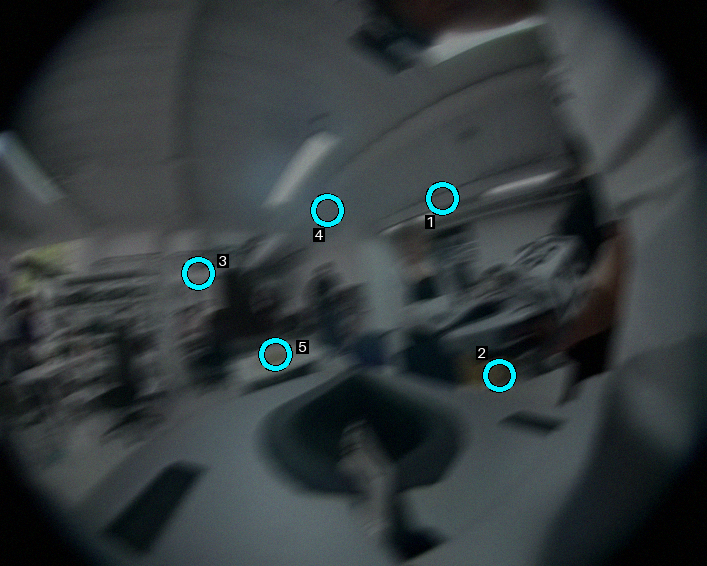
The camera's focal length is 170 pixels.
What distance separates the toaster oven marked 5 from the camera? 0.69 m
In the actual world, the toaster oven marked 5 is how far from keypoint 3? 8.36 m
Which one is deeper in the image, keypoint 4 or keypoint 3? keypoint 3
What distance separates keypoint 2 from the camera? 1.26 m
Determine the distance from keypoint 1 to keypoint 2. 3.26 m
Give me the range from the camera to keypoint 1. 3.01 m
